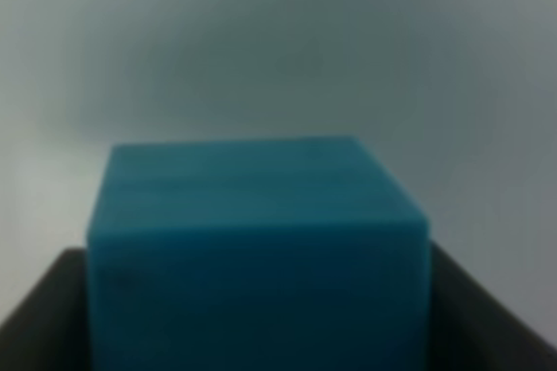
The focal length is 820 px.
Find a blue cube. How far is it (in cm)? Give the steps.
Position in the image: (260, 268)
Opposite edges: (89, 268), (428, 268)
Span in the image = 428 - 89 = 339 px
Physical span: about 4.2 cm
Depth = focal length * physical span / span in the image = 820 * 4.2 / 339 = 10.2 cm
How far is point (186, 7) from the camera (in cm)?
22.5
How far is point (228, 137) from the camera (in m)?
0.228
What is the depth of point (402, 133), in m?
0.228
